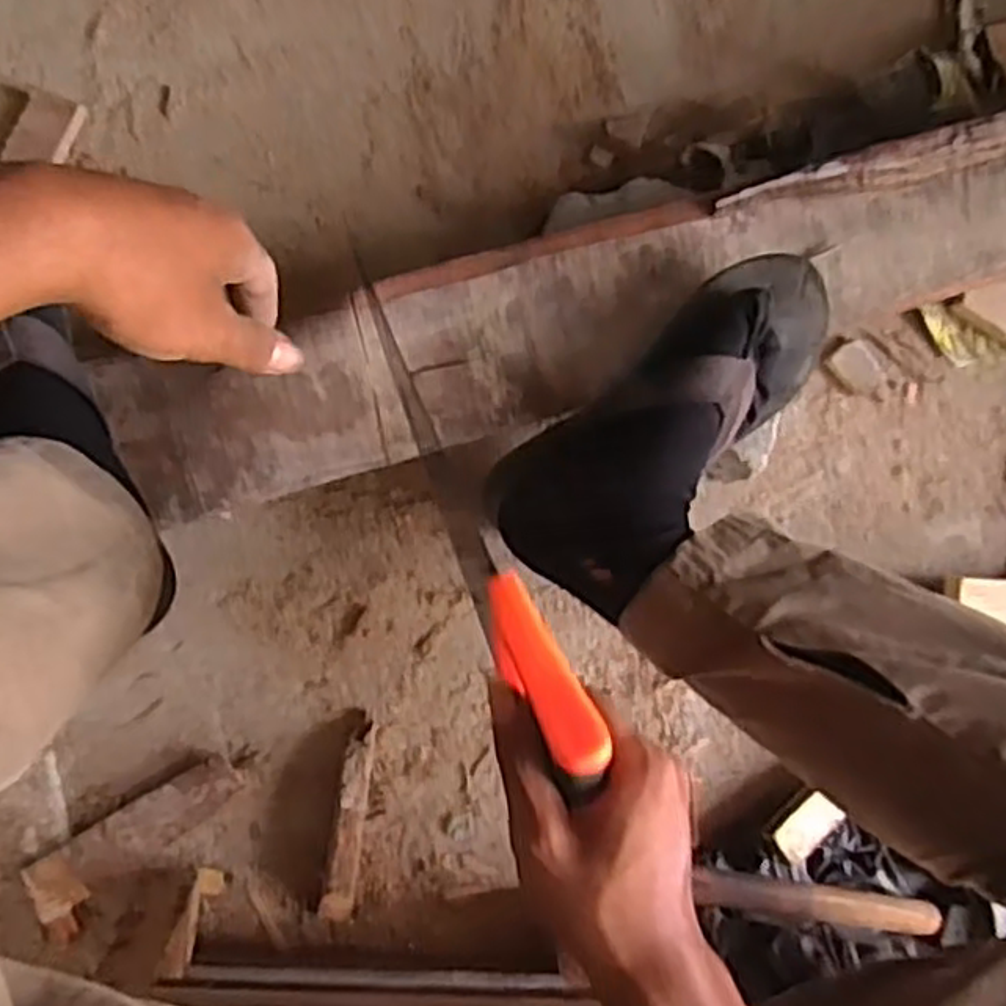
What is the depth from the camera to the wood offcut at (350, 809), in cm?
69.2
